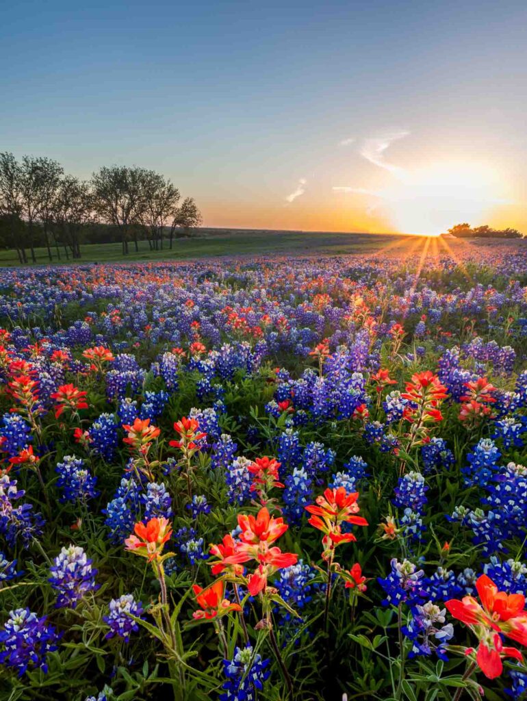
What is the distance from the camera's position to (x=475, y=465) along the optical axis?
287 cm

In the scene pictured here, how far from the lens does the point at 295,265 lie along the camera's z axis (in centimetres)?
2064

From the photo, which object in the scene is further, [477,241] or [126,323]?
[477,241]

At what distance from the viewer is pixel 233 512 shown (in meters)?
2.70

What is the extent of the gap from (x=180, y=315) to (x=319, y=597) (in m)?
7.89

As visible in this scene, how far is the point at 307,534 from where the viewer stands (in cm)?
287

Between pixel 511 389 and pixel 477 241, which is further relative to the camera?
pixel 477 241

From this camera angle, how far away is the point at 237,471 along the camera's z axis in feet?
8.91

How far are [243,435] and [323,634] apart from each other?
2.19 meters

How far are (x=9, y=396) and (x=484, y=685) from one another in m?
5.21

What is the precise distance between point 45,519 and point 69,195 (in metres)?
74.3

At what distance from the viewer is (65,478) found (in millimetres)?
2986

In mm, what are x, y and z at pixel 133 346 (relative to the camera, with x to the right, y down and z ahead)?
(-2831, -97, 7961)

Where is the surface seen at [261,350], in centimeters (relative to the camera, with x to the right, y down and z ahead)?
(-4, 1, 608)

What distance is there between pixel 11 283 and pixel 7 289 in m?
0.78

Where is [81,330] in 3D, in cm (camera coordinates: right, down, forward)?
(-386, -41, 779)

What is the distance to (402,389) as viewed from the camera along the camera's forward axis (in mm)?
5016

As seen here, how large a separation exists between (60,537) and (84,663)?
112 cm

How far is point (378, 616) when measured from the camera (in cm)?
204

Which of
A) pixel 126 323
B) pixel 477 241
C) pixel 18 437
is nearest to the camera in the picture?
pixel 18 437

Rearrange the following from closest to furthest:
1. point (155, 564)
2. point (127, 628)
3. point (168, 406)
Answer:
1. point (155, 564)
2. point (127, 628)
3. point (168, 406)

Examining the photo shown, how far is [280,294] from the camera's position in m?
13.0

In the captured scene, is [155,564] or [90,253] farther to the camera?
[90,253]
